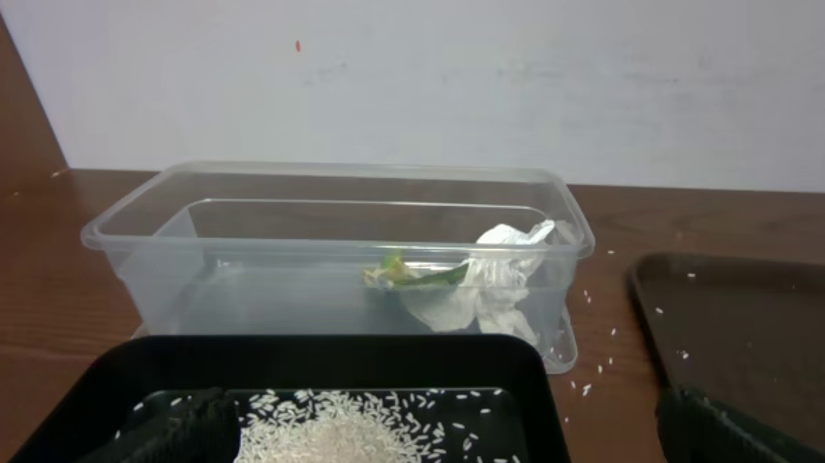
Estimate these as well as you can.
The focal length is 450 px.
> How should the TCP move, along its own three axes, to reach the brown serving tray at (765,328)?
Right 261 mm; down 146 mm; forward 230 mm.
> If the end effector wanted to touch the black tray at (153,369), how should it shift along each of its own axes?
Left 189 mm; down 124 mm; forward 155 mm.
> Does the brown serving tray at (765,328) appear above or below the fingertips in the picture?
Above.
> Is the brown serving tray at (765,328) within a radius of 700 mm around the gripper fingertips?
Yep.
